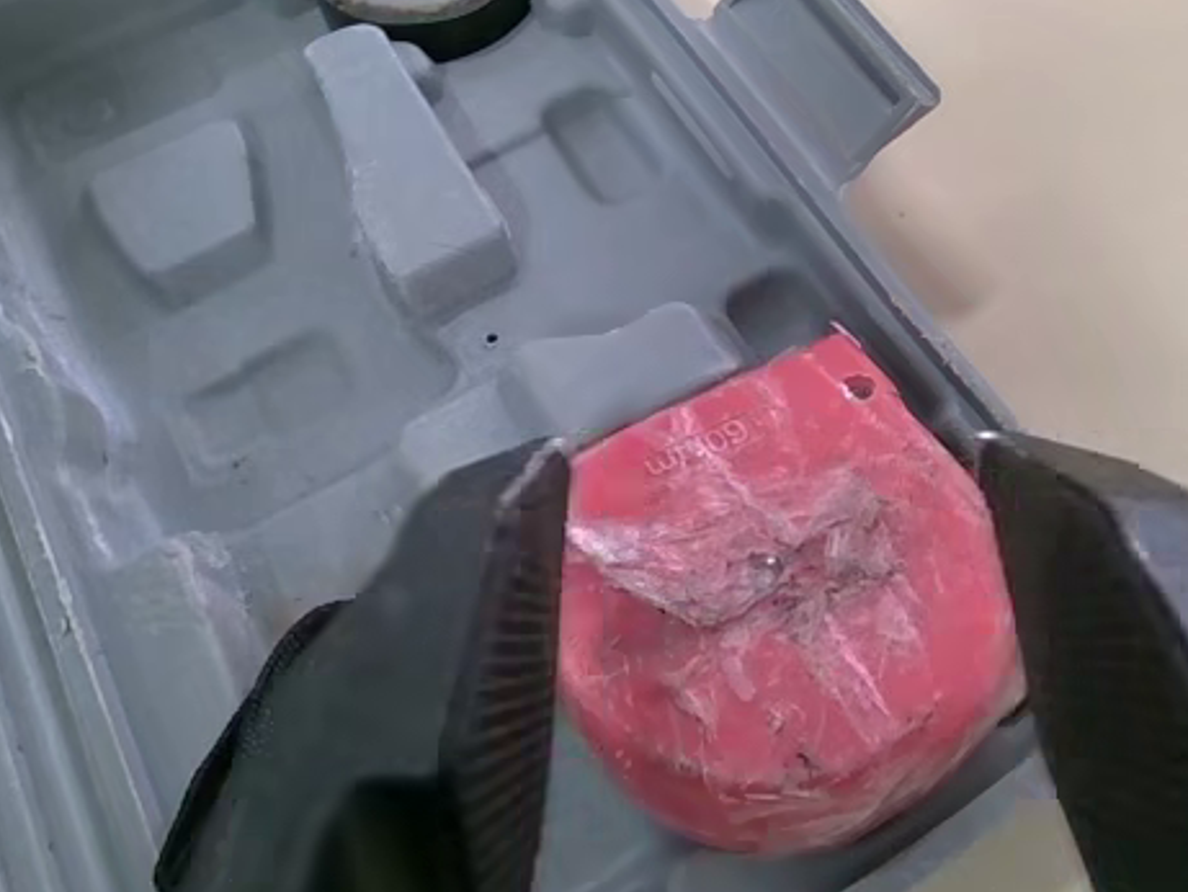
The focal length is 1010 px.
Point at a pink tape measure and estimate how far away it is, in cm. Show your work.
Location: (776, 658)
Endpoints: (678, 405), (885, 820)
Apparent span = √((885 - 678)² + (820 - 405)²) = 464 px
True span ≈ 5.7 cm
Depth = focal length · true span / apparent span = 1010 · 5.7 / 464 = 12.4 cm
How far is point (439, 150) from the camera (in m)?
0.16
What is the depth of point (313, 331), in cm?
15.8
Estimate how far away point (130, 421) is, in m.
0.15
